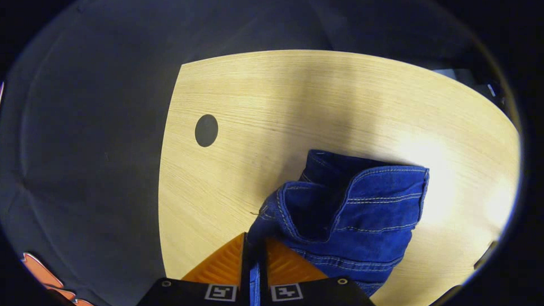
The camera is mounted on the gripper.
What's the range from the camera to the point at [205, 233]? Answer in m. Roughly 0.276 metres.
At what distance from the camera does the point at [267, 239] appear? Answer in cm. Maybe 12.5 centimetres.
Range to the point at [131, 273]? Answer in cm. 27.2 centimetres or so.
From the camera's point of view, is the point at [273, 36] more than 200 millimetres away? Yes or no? Yes
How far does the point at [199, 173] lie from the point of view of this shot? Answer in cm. The camera is 28.0 centimetres from the point at [199, 173].
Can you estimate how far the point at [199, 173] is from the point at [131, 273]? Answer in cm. ~42.7 centimetres
